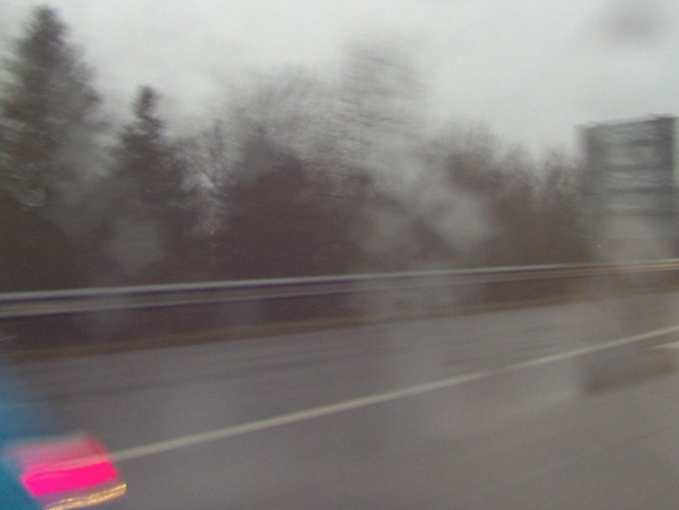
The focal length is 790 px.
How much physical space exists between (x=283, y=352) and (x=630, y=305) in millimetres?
8883

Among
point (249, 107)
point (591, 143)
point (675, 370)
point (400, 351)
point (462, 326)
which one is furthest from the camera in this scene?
point (249, 107)

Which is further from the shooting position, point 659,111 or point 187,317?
point 659,111

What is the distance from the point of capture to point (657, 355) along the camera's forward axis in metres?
9.68

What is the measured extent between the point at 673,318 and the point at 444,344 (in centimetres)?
537

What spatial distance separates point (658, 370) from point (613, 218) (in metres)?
16.4

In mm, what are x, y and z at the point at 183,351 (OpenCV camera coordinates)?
(-1900, 1134, 9515)

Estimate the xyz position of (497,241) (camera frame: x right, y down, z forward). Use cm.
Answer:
(404, -35, 2080)

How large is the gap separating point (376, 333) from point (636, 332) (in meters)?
3.79

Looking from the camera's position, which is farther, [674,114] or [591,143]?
[591,143]

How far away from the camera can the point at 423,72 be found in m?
17.7

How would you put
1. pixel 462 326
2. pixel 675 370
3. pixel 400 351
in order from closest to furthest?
pixel 675 370 < pixel 400 351 < pixel 462 326

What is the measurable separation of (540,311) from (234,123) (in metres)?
19.2

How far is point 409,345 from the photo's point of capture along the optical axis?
10234mm

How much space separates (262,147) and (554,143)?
65.5ft

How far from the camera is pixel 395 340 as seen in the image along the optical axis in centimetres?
1044

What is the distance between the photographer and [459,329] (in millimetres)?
11779

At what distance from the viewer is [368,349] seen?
9808mm

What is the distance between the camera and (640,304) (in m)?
16.1

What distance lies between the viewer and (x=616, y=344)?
34.4ft

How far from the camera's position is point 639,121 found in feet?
77.8

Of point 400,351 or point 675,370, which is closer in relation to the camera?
point 675,370

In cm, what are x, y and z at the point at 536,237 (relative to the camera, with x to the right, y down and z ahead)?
(529, -46, 2196)
